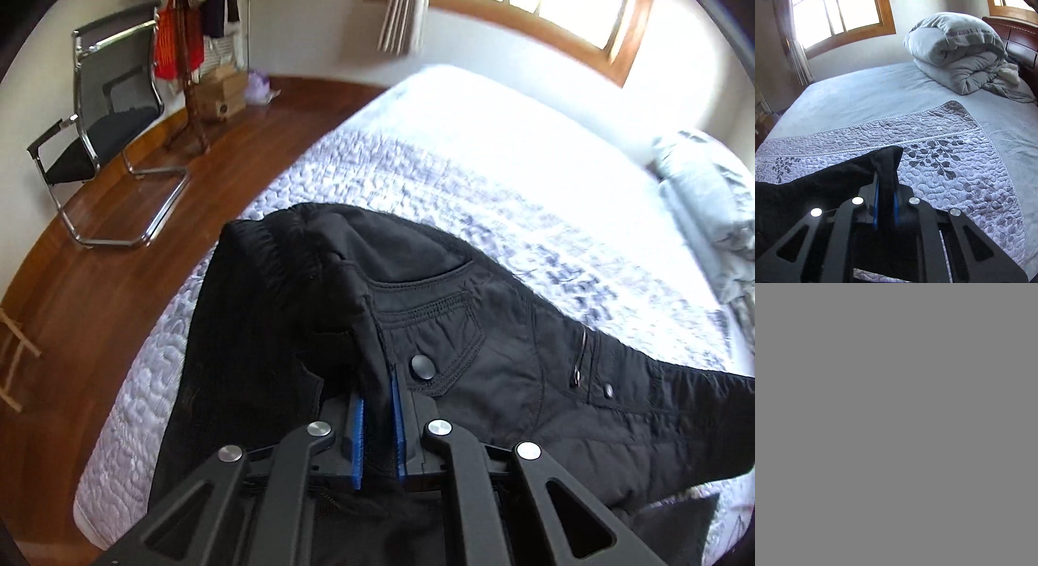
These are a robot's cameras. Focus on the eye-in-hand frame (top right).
Operator: The bed seen at (x=862, y=93) from the rolled duvet seen at (x=960, y=52), distance? [centimeters] Roughly is fine.
Robot: 65 cm
Operator: Which sits closer to the camera, the quilt seen at (x=960, y=174) or the rolled duvet seen at (x=960, y=52), in this frame?
Robot: The quilt
Operator: Say the depth of the bed seen at (x=862, y=93). [centimeters] Roughly is fine.
Robot: 78 cm
Operator: Pick the nearer of the point at (x=953, y=159) and the point at (x=867, y=32).
Robot: The point at (x=953, y=159)
Operator: Is the distance from the camera to the point at (x=791, y=137) greater than the distance to the point at (x=928, y=211)? Yes or no?
Robot: Yes
Operator: how far is the point at (x=960, y=84) from the quilt seen at (x=960, y=174) in real life
[centimeters] Roughly is fine.
Robot: 49 cm
